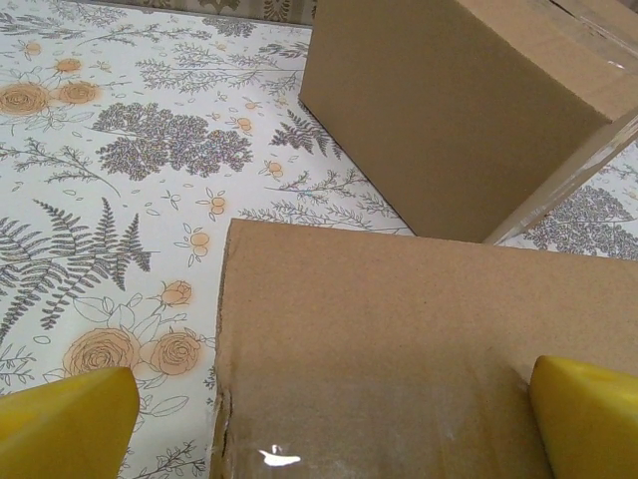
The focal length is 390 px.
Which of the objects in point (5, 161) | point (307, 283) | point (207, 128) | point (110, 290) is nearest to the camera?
point (307, 283)

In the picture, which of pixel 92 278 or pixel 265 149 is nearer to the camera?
pixel 92 278

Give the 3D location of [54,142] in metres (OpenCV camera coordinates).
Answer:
(-0.210, -0.077, 0.301)

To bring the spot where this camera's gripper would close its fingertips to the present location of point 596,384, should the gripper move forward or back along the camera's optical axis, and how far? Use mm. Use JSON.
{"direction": "back", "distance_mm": 19}

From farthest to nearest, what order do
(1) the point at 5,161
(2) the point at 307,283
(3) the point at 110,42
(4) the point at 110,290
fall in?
(3) the point at 110,42
(1) the point at 5,161
(4) the point at 110,290
(2) the point at 307,283

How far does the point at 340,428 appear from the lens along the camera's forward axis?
0.079m

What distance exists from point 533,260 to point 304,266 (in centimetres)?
7.3

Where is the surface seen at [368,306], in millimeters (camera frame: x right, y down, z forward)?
(11, 16, 96)

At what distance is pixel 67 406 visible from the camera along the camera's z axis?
0.073 metres

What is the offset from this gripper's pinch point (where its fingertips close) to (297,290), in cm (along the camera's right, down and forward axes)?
(-0.8, -2.2, 0.0)

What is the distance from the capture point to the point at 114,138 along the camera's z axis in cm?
31.6

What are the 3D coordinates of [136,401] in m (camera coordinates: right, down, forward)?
(-0.047, 0.041, 0.097)

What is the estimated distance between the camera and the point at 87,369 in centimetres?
22.1

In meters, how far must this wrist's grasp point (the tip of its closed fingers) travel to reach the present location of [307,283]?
0.024

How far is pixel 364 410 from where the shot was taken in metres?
0.082

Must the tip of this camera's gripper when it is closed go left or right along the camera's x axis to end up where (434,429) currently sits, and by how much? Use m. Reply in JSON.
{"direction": "right", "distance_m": 0.022}

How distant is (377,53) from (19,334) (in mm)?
293

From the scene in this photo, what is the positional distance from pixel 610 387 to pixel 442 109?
216mm

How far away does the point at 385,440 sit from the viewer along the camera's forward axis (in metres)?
0.079

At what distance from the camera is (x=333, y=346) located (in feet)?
0.289

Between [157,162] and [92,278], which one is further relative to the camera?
[157,162]

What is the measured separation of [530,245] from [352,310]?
31.9 cm

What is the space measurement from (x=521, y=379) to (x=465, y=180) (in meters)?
0.190

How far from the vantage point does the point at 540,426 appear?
3.51 inches

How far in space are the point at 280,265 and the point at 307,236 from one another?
1.2 cm

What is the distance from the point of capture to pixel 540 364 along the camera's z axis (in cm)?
8.8

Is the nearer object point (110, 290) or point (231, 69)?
point (110, 290)
